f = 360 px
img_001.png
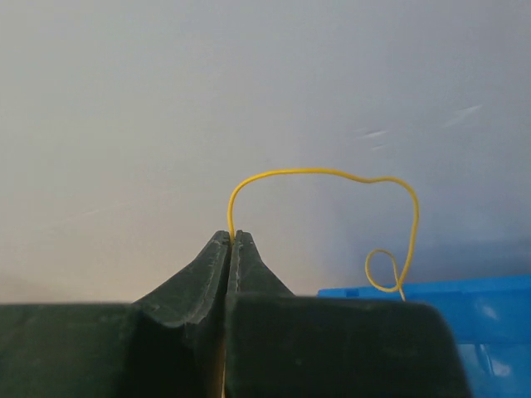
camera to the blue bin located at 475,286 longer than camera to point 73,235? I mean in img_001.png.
no
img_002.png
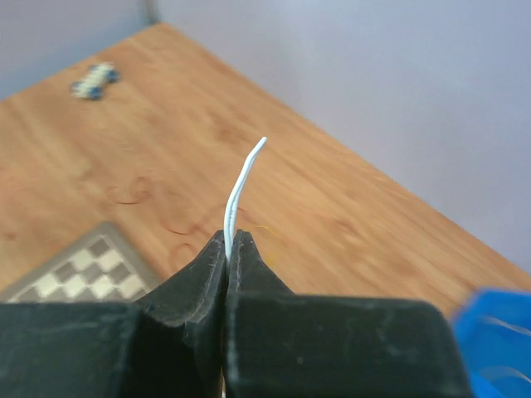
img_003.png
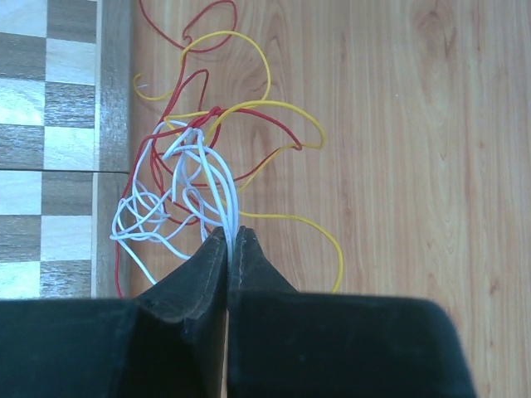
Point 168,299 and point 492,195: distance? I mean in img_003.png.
It comes to 0.406 metres.
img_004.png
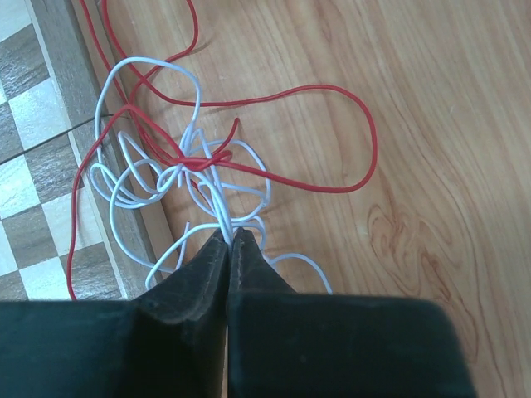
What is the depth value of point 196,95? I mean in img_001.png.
It's roughly 0.235 metres from the lens.
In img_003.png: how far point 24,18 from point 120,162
Looks like 0.111 metres.
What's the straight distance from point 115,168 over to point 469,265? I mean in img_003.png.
0.349 metres or so.
